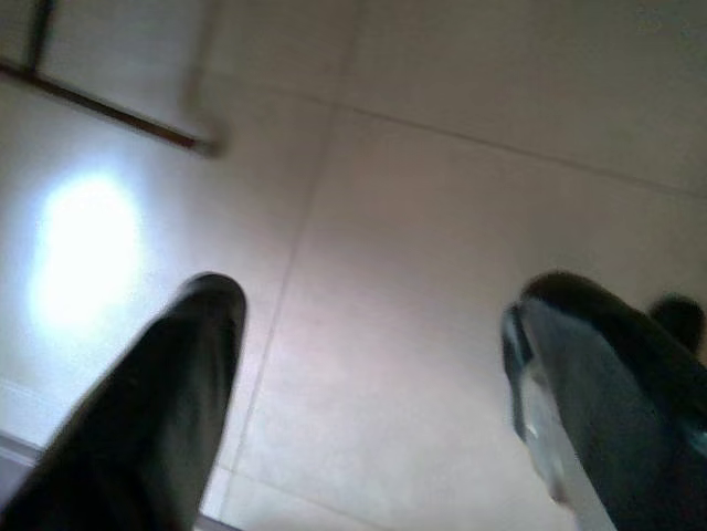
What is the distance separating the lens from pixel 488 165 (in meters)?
0.611

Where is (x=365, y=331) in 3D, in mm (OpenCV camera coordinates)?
(11, 96, 649)

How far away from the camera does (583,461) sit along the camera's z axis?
0.079 meters

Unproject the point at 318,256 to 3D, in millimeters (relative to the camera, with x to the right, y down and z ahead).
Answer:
(-56, -12, 650)

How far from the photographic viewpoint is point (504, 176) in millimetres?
610

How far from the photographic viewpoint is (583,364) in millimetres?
77

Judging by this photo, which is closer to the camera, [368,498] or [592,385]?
[592,385]

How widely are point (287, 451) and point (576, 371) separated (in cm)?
67.3

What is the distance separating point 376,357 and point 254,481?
0.277m

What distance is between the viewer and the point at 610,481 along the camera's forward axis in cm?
7.1

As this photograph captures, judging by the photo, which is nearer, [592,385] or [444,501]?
[592,385]

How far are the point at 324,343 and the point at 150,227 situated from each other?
0.336 metres

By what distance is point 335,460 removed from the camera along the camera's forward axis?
67.2 cm

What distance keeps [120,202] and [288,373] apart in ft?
1.300

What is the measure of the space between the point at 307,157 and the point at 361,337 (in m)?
0.270

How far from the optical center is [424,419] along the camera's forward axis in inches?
25.52

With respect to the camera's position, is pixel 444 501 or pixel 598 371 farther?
pixel 444 501

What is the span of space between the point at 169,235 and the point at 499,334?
0.518 m

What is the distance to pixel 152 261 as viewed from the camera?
0.712m

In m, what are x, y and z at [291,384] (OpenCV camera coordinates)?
(-0.099, 0.179, 0.672)

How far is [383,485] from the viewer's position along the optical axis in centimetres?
66.4
